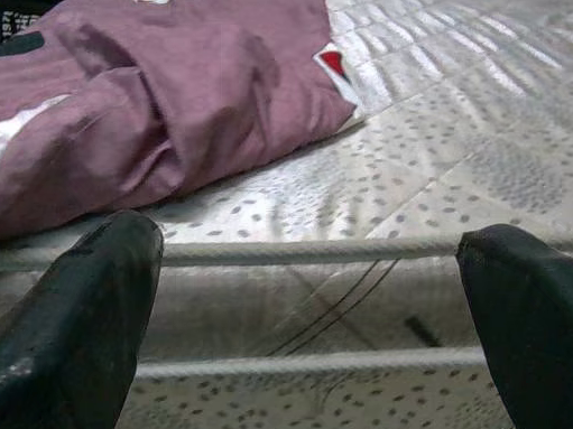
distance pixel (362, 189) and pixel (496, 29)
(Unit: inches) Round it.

19 in

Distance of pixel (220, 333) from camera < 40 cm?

Yes

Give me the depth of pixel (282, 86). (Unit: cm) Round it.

It's about 37 cm away.

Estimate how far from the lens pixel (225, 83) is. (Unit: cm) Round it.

Somewhere near 32 cm.

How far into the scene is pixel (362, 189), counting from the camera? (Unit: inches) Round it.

Pixel (362, 189) sits about 13 in away.

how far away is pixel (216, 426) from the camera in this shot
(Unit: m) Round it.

Its depth is about 0.33 m.

